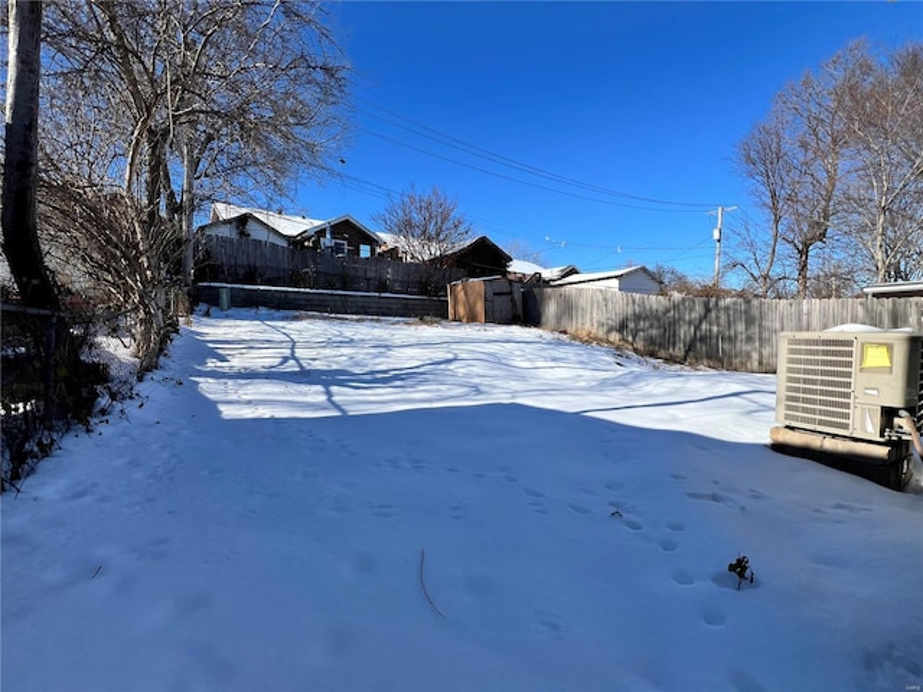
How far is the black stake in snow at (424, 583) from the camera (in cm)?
191.6
